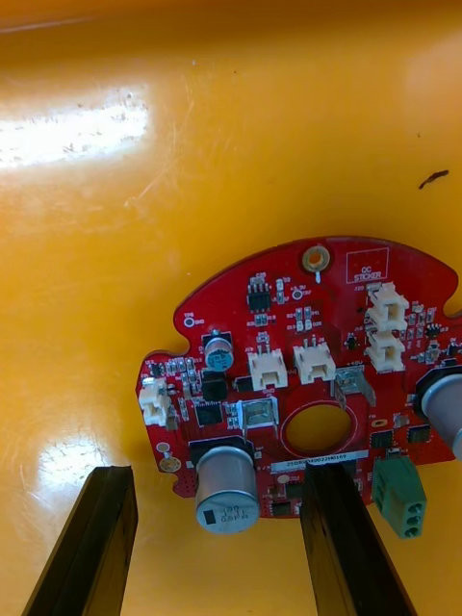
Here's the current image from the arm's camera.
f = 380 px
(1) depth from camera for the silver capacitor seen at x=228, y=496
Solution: approximately 9.0 centimetres
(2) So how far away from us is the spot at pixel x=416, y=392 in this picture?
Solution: approximately 10.0 centimetres
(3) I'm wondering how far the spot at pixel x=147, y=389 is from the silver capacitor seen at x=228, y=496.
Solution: approximately 3.2 centimetres
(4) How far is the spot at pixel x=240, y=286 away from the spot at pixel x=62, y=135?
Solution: approximately 5.3 centimetres
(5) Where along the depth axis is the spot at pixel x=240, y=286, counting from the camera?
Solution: approximately 8.4 centimetres
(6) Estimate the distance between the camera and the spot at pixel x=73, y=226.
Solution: approximately 9.1 centimetres
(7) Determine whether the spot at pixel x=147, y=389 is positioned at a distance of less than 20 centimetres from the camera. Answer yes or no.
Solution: yes
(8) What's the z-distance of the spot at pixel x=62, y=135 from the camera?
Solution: approximately 8.5 centimetres
